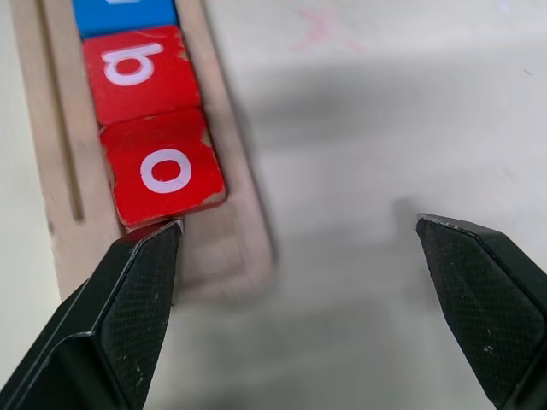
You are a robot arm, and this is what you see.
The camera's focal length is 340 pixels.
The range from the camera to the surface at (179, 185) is 0.099 m.
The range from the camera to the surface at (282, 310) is 0.105 m.
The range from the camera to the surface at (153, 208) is 0.096 m.
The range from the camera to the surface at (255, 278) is 0.105 m.
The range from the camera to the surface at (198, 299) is 0.100 m.
